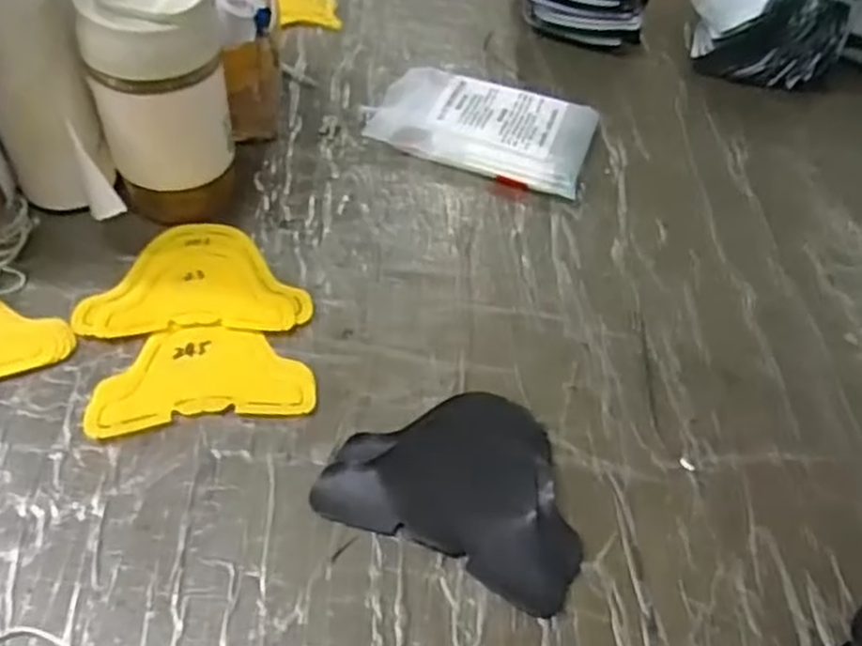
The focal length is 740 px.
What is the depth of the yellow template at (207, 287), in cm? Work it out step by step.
Endpoints: (71, 314), (314, 305)
Physical span ≈ 16.5 cm
Apparent span = sqrt((314 - 71)^2 + (314 - 305)^2) = 243 px
Distance from the camera = focal length * physical span / apparent span = 740 * 16.5 / 243 = 50.2 cm
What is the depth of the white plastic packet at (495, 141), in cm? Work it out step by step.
Endpoints: (383, 97), (587, 155)
Physical span ≈ 17.6 cm
Apparent span = sqrt((587 - 383)^2 + (155 - 97)^2) = 212 px
Distance from the camera = focal length * physical span / apparent span = 740 * 17.6 / 212 = 61.4 cm
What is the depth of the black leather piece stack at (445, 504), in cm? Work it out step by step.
Endpoints: (333, 456), (579, 571)
Physical span ≈ 15.5 cm
Apparent span = sqrt((579 - 333)^2 + (571 - 456)^2) = 272 px
Distance from the camera = focal length * physical span / apparent span = 740 * 15.5 / 272 = 42.2 cm
